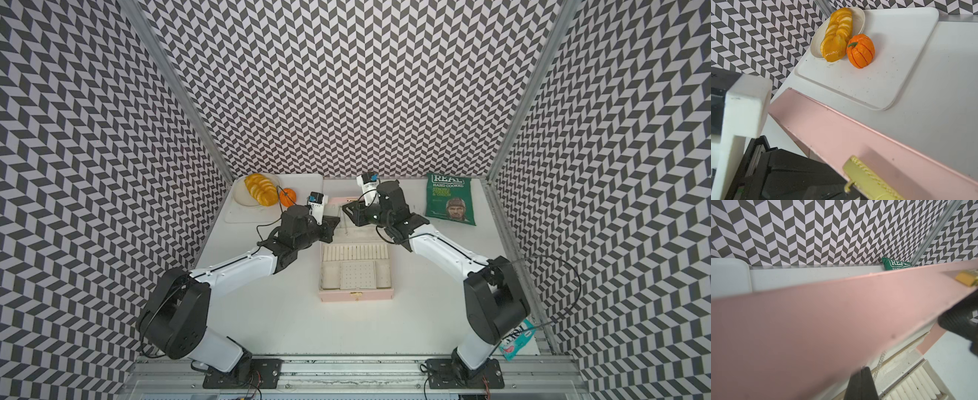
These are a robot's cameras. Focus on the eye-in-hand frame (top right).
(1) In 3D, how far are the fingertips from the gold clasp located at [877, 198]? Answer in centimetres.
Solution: 2.9
